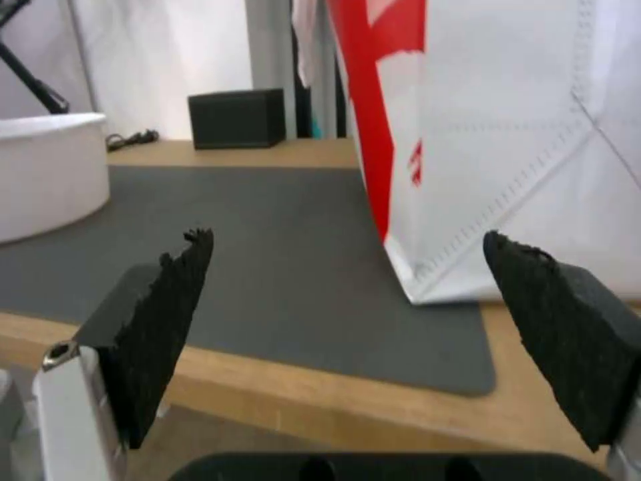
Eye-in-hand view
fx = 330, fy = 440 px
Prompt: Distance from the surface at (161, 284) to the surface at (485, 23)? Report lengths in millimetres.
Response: 202 mm

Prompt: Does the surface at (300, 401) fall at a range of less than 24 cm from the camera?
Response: Yes

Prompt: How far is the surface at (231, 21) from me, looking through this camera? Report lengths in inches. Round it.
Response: 32 in

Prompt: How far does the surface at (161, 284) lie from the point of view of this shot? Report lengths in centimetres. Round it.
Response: 9 cm

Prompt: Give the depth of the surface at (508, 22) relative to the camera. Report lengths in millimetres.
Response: 188 mm

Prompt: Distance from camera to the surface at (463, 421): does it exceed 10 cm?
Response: Yes

